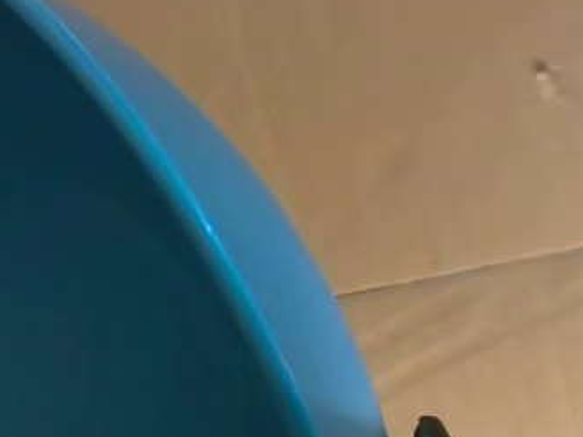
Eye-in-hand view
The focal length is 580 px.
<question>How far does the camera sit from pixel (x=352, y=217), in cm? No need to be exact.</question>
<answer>41</answer>
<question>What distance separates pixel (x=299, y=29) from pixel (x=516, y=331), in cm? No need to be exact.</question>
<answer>26</answer>
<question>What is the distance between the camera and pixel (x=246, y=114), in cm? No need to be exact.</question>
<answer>44</answer>
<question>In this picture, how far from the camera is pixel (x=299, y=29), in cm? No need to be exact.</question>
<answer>41</answer>
